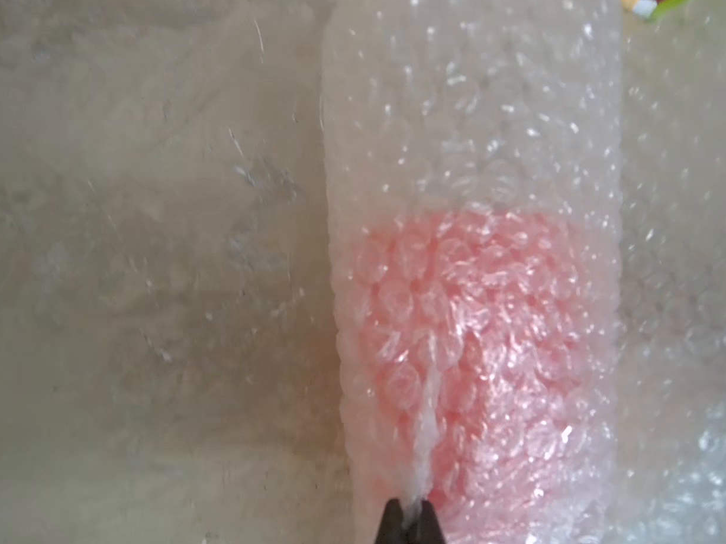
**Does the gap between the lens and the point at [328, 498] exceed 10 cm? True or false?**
True

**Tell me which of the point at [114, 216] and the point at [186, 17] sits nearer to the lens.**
The point at [114, 216]

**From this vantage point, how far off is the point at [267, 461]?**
17.6 cm

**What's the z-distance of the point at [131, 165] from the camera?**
20.2 cm

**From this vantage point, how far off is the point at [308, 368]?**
19.2 cm

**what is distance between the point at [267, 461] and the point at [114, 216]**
12.2 cm

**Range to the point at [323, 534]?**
17.2 cm

